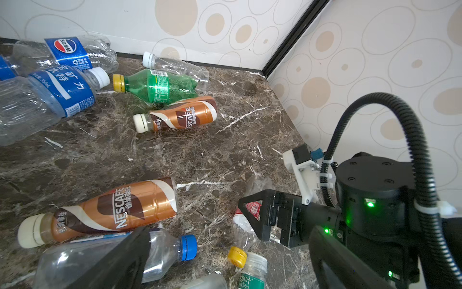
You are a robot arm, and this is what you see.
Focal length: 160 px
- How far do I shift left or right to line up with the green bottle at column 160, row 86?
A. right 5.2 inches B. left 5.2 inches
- B.
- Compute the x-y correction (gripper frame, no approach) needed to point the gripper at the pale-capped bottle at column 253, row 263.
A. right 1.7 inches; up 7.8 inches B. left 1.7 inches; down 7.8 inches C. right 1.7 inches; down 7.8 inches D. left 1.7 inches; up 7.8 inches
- C.
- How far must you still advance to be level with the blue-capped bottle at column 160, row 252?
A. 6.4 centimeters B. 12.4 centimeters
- A.
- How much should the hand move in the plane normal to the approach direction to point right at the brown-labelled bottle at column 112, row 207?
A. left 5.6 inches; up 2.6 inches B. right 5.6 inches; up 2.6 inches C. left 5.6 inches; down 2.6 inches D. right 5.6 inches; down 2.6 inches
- C.
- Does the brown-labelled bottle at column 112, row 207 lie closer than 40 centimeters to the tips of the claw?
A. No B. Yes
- B.
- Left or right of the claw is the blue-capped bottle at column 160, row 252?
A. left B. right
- A.
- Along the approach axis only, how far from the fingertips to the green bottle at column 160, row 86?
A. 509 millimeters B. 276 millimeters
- B.
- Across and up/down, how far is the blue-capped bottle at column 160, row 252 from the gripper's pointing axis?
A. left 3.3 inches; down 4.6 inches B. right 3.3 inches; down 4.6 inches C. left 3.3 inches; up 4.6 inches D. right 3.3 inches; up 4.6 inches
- A.
